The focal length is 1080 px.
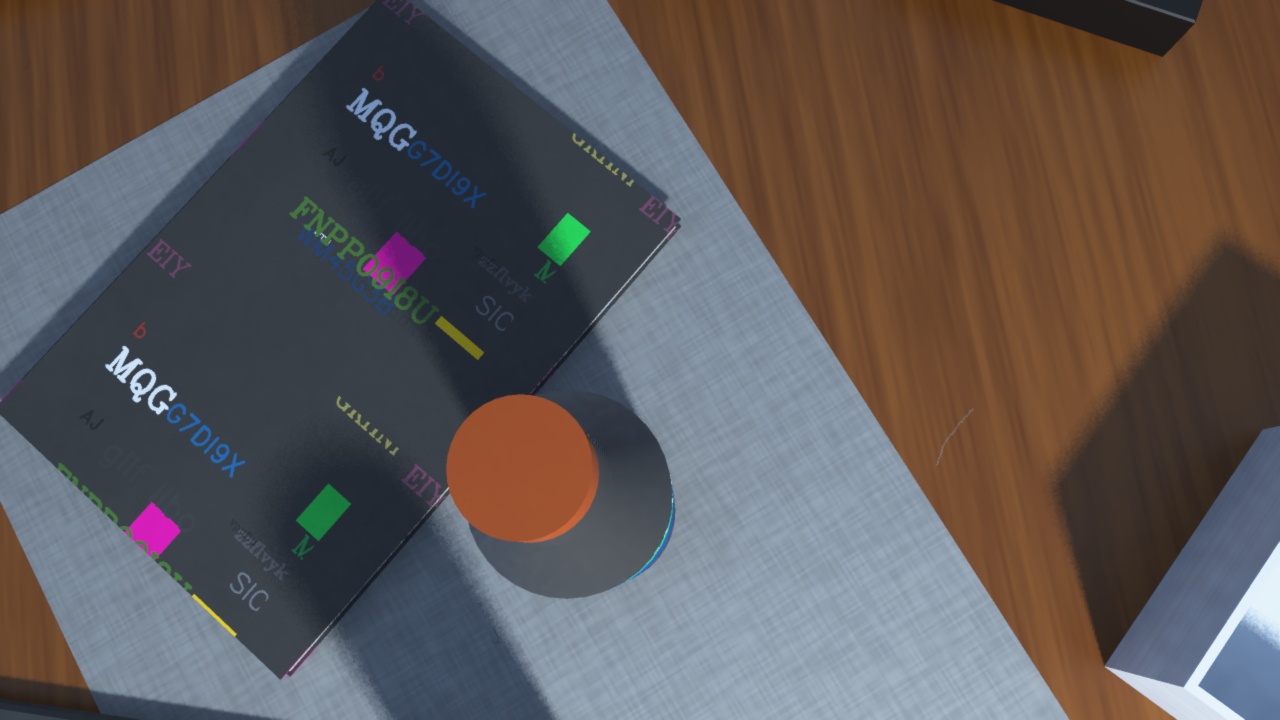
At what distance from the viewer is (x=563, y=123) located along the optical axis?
47.9 cm

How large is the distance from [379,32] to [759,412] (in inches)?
9.28

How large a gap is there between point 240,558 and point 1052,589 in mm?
328

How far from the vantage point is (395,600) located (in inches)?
17.52

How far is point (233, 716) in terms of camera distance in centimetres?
43.9

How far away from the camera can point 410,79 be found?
1.551 ft

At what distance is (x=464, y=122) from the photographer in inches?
18.43

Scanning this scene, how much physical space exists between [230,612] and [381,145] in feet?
0.67

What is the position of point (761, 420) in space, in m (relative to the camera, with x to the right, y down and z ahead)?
(0.051, 0.025, 0.452)

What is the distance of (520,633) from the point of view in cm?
44.1

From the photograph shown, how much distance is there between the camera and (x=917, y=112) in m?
0.47

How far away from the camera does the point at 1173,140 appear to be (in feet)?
1.53

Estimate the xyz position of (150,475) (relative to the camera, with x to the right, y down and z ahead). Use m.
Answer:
(-0.202, 0.048, 0.446)

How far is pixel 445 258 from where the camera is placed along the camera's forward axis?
0.46 meters

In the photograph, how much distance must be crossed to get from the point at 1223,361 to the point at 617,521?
30.3 cm

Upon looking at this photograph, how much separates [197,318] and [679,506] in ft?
0.72

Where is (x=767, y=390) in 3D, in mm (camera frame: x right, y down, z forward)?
(54, 13, 454)

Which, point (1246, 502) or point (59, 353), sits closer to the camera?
point (1246, 502)

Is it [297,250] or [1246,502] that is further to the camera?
[297,250]

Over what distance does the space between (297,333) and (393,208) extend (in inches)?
2.62
